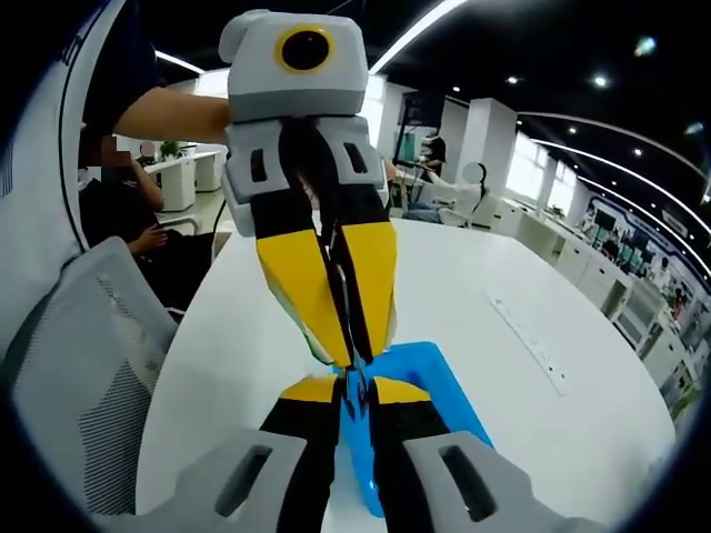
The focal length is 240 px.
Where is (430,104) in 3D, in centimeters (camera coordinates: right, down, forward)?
(57.8, -132.6, 145.9)

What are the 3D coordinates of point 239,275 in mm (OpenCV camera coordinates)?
(-217, 8, 392)

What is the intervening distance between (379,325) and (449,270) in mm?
519

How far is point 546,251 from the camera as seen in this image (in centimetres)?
248.6

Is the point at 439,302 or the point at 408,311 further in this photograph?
the point at 439,302

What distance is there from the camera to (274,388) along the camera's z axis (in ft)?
0.747

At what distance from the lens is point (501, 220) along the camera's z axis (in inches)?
114.40

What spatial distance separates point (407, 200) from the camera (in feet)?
7.577

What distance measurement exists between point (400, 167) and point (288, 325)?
217.4 cm

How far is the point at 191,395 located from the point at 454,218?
224.5 centimetres

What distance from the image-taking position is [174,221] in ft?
2.858

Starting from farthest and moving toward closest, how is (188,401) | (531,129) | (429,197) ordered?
(531,129)
(429,197)
(188,401)

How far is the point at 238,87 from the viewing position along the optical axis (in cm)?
7.9

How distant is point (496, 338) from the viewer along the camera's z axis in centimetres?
35.4

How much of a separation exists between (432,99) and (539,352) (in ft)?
6.211

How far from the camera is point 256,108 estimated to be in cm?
9.5

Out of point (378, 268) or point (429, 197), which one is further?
point (429, 197)
